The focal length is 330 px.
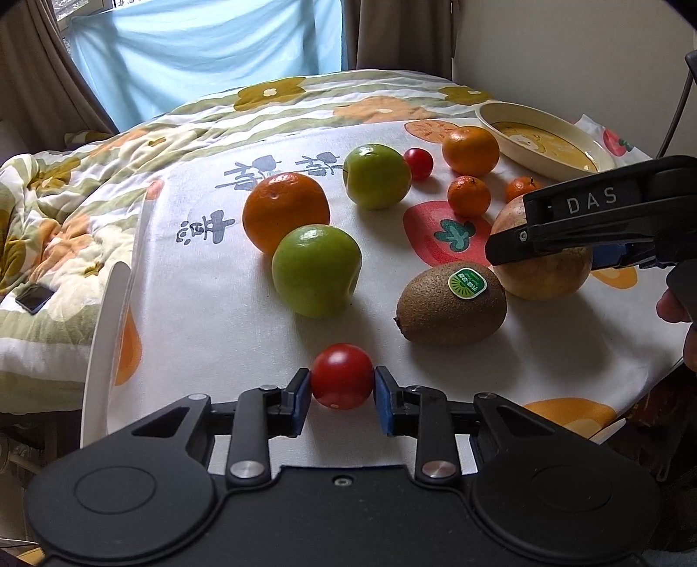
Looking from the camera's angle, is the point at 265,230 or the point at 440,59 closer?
the point at 265,230

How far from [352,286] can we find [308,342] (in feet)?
0.135

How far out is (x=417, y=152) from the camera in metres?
0.276

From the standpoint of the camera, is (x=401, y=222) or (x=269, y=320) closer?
(x=269, y=320)

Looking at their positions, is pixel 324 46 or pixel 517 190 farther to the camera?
pixel 324 46

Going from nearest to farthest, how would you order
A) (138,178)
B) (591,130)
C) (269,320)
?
(269,320) < (591,130) < (138,178)

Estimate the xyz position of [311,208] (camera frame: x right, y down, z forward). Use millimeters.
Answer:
(-21, -61, 207)

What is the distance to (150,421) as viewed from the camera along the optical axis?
0.077 meters

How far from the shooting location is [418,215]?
10.04 inches

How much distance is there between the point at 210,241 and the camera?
0.247m

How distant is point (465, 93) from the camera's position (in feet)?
3.081

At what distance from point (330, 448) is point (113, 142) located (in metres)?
1.233

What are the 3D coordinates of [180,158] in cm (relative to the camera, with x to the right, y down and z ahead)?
(-45.3, -39.9, 75.8)

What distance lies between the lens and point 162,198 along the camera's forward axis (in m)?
0.295

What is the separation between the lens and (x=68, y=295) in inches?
18.21

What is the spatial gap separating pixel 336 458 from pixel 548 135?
0.492m

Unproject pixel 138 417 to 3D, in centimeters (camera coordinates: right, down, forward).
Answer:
(-12.1, 6.8, 15.6)

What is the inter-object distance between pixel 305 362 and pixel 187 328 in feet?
0.278

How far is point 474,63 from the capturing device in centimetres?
109.0

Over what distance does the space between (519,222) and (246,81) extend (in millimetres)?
1590

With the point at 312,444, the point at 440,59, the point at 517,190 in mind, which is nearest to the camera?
the point at 312,444

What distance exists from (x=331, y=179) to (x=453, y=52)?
150.2 cm

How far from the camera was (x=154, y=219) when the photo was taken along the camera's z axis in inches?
10.63
